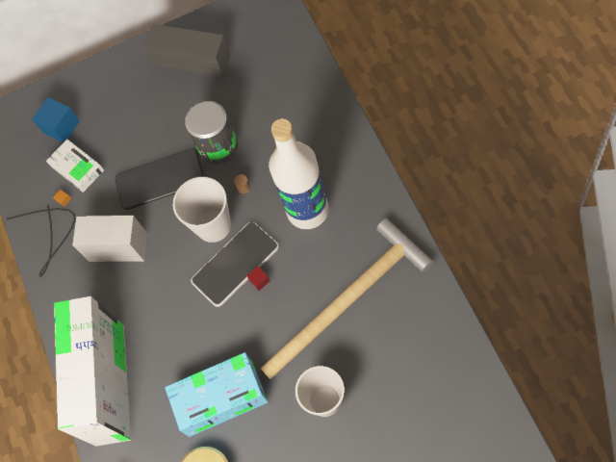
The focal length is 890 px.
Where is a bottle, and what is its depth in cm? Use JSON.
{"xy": [297, 178], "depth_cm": 139.1}
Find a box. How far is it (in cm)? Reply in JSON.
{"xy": [75, 166], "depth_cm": 164.9}
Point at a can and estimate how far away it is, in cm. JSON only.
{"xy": [212, 132], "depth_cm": 154.1}
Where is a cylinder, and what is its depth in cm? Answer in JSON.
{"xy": [242, 184], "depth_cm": 158.5}
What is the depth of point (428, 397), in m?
1.430
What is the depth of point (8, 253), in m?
2.400
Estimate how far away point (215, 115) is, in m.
1.553
